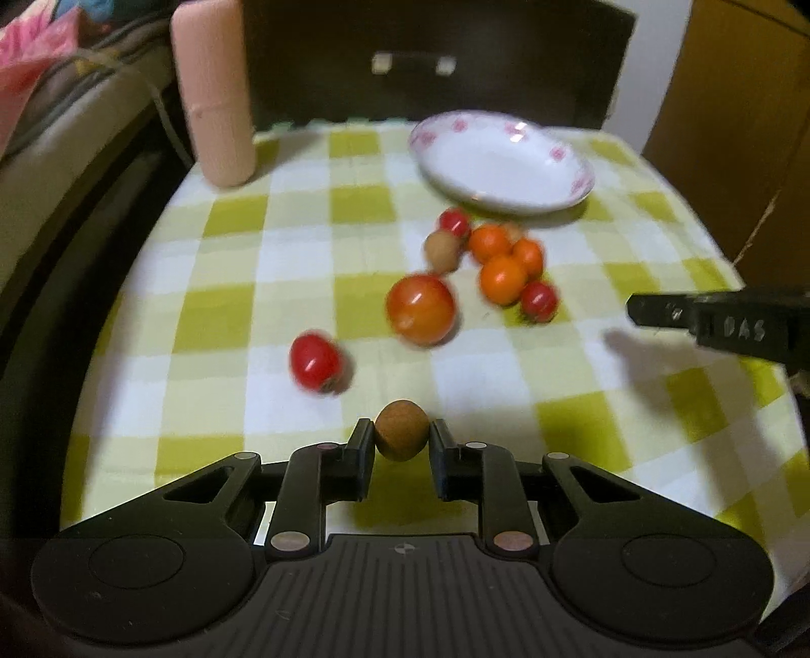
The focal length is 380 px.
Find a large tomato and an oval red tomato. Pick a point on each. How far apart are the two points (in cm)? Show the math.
Large tomato: pixel (420, 304), depth ≈ 21.4 cm
Oval red tomato: pixel (316, 359), depth ≈ 19.9 cm
Gap in the image plane ≈ 6.4 cm
Depth gap = 21.4 - 19.9 = 1.5 cm
Distance = √(gap in the image plane² + depth gap²) = √(6.4² + 1.5²) = 6.6 cm
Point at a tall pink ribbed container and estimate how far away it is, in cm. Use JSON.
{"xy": [203, 74], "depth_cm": 21.4}
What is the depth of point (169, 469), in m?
0.176
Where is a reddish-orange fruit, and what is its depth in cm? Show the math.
Pixel: (501, 277)
Opposite edges: (481, 269), (522, 289)
Apparent size = √((522 - 481)² + (289 - 269)²) = 46 px
Actual size ≈ 3.2 cm
Depth = focal length × actual size / apparent size = 380 × 3.2 / 46 = 26.4 cm
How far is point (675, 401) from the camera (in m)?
0.225
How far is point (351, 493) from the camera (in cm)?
10.3
